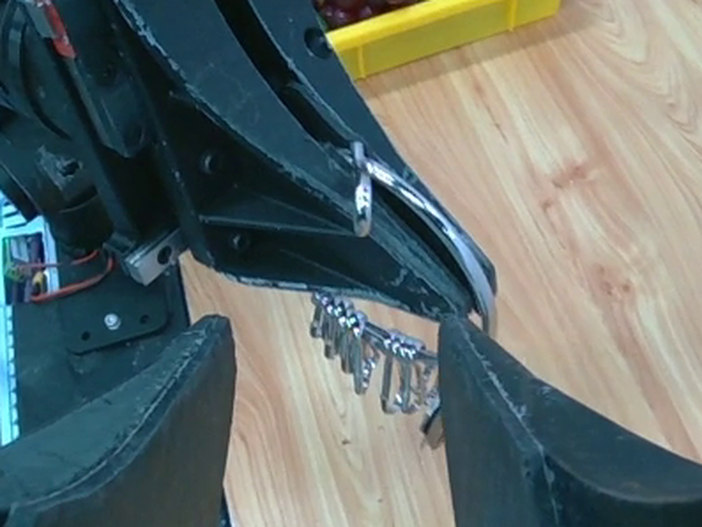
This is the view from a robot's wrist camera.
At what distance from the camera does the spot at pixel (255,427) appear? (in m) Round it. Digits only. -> 0.47
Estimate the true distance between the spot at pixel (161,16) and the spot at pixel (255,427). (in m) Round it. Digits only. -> 0.34
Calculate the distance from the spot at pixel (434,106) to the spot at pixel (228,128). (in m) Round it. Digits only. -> 0.42
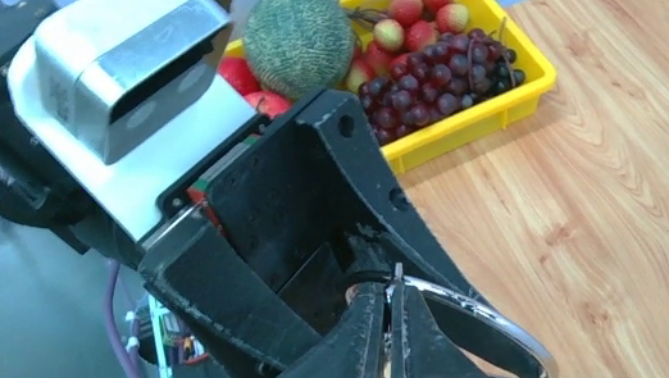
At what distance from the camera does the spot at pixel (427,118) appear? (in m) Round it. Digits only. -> 0.55
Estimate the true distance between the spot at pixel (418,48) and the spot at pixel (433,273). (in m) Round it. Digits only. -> 0.48
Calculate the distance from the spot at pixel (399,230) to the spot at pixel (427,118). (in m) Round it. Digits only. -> 0.38
